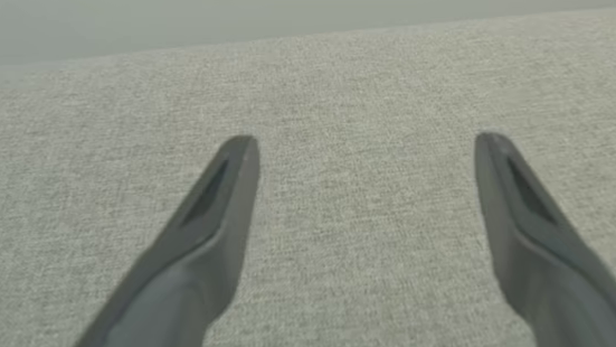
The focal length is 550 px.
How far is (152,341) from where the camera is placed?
0.069m

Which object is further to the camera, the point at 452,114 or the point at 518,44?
the point at 518,44

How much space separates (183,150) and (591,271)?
171 millimetres

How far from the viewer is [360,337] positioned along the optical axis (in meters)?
0.150

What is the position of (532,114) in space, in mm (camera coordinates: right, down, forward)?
(94, -25, 220)

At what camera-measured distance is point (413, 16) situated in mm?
534

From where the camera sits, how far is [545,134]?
209mm

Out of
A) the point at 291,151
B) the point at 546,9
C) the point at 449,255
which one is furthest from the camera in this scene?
the point at 546,9

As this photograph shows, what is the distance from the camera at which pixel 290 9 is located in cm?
52.5

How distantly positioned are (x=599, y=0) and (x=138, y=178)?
521 millimetres

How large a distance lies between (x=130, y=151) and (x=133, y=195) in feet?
0.090

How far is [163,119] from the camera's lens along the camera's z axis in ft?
0.778

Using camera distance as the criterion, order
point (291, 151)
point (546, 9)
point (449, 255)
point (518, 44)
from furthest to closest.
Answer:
point (546, 9), point (518, 44), point (291, 151), point (449, 255)

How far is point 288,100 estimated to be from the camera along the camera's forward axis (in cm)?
24.2

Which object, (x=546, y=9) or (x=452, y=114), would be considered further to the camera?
(x=546, y=9)

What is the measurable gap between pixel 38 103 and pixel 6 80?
1.97 inches

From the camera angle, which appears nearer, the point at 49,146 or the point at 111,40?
the point at 49,146

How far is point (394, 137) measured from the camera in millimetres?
214

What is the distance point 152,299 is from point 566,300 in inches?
2.07

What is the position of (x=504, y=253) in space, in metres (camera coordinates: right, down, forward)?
(0.030, 0.012, 0.083)

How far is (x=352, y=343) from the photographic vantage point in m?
0.149

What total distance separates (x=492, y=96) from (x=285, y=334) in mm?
140

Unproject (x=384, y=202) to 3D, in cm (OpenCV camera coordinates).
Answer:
(2.6, 0.9, 18.7)
